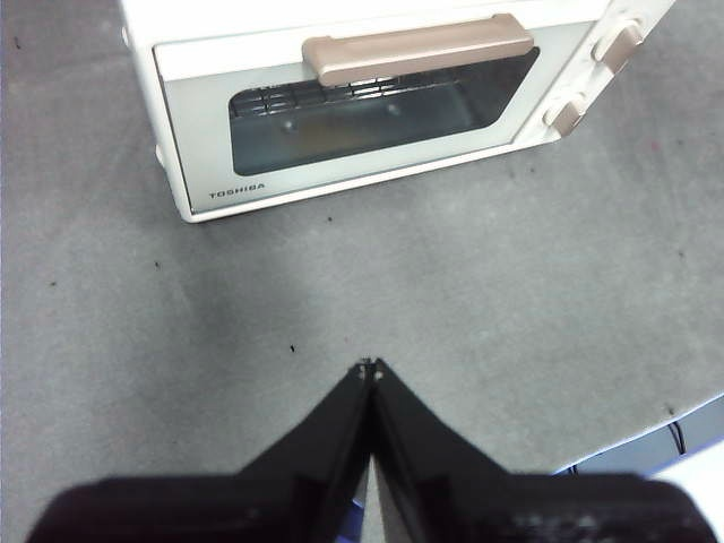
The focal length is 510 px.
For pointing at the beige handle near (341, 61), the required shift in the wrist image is up.
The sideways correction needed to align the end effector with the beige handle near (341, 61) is 16 millimeters left.
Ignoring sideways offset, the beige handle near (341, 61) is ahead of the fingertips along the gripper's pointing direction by 175 millimeters.
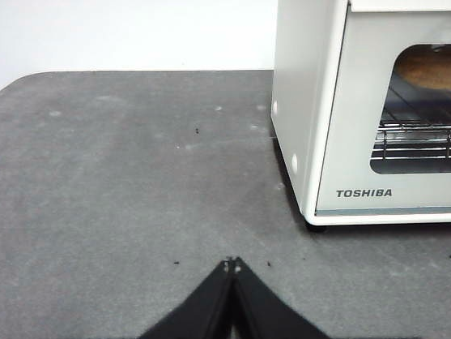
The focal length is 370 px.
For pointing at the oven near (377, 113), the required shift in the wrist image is up.
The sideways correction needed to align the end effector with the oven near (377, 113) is 90 millimeters right.
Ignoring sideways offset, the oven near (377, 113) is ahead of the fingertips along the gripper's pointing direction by 130 millimeters.
